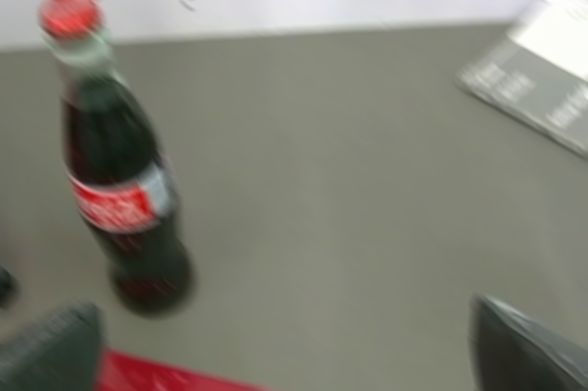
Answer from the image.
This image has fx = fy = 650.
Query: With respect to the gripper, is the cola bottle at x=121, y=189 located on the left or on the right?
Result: left
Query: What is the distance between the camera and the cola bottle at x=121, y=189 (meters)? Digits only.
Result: 0.367
